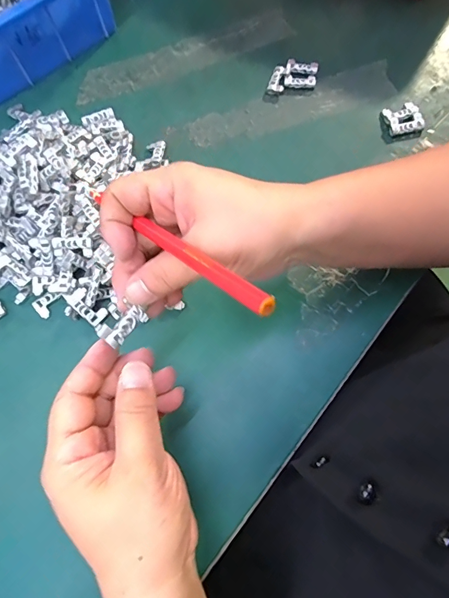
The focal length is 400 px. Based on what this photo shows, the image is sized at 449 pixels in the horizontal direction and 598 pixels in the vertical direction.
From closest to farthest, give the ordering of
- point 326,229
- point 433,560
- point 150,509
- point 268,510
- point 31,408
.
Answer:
point 433,560, point 150,509, point 326,229, point 268,510, point 31,408

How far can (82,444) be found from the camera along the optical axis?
0.201m

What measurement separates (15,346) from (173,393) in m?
0.151

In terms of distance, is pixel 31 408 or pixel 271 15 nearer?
pixel 31 408

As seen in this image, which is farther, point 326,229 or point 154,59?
point 154,59

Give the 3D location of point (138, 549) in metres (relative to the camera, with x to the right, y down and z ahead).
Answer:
(-0.038, 0.111, 0.181)

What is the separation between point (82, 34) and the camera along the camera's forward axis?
385 millimetres

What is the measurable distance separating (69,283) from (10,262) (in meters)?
0.052

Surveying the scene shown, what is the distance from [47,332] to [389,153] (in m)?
0.331

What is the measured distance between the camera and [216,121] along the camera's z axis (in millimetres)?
373

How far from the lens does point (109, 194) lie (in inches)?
8.29

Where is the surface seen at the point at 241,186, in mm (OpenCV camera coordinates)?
(9, -60, 208)

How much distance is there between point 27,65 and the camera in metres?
0.375

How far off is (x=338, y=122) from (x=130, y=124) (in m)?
0.195

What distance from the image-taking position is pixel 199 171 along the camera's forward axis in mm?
207

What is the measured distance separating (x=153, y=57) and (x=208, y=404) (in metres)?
0.348

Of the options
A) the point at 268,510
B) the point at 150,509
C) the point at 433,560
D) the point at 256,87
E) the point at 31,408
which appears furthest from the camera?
the point at 256,87

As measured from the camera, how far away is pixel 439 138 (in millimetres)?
357

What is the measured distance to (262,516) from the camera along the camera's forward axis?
0.259 m

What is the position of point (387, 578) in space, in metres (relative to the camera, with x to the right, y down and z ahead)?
(0.067, 0.115, 0.170)

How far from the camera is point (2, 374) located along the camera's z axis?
306 mm

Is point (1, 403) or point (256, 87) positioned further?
point (256, 87)

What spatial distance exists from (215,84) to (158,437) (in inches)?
13.24
